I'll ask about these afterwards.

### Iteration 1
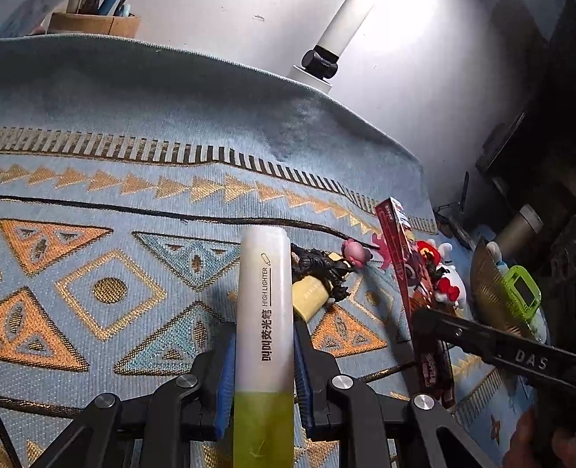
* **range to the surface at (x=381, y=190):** 378 mm.
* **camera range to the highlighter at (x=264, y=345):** 100 mm.
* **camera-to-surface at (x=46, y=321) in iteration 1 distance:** 84 mm.

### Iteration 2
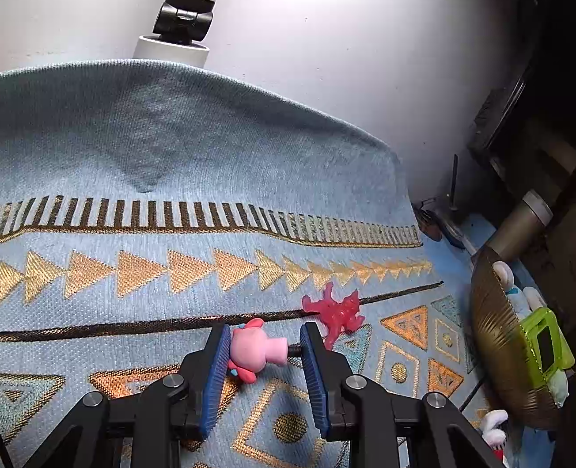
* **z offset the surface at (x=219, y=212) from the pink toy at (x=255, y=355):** 69 mm.
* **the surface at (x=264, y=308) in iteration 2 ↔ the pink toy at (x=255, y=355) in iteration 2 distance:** 43 mm.
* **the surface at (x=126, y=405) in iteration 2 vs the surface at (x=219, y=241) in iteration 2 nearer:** The surface at (x=126, y=405) in iteration 2.
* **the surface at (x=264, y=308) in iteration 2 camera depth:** 151 mm.
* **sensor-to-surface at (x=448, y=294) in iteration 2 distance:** 295 mm.
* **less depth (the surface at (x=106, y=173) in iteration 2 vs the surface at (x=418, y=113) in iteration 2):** The surface at (x=106, y=173) in iteration 2.
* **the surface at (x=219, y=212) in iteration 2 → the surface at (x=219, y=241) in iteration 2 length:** 27 mm.
